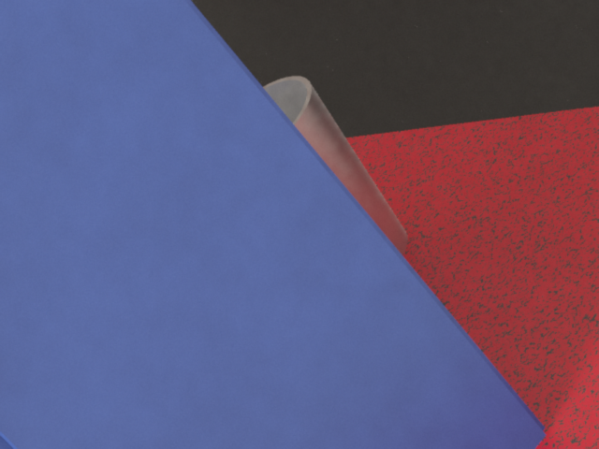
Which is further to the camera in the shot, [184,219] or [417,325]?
[417,325]

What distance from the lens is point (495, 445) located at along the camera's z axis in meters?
1.020

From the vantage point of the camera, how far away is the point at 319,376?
3.169ft

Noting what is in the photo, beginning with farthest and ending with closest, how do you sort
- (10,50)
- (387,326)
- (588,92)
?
(588,92) → (387,326) → (10,50)

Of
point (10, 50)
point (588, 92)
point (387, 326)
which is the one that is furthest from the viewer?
point (588, 92)

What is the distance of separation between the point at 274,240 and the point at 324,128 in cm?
25.8

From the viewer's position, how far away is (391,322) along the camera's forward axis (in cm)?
98.3

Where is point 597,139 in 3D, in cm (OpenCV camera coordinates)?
(16.3, -4.6, 120.0)

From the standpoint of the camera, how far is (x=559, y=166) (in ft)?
3.952

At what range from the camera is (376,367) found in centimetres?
98.1

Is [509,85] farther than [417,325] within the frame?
Yes

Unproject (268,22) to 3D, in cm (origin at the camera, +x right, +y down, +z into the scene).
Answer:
(-2.7, -17.3, 188.3)

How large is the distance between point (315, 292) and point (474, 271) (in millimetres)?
236

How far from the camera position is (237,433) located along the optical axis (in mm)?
947

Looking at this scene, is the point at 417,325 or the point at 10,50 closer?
the point at 10,50

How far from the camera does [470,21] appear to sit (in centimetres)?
173.0

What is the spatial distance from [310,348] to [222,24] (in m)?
0.991

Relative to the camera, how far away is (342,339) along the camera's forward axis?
0.970 meters

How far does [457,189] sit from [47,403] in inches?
16.40

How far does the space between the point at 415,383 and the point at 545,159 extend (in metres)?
0.264

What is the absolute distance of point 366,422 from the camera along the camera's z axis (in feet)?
3.220

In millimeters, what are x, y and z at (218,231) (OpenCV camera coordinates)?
(-34, 3, 932)

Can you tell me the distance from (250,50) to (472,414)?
958mm
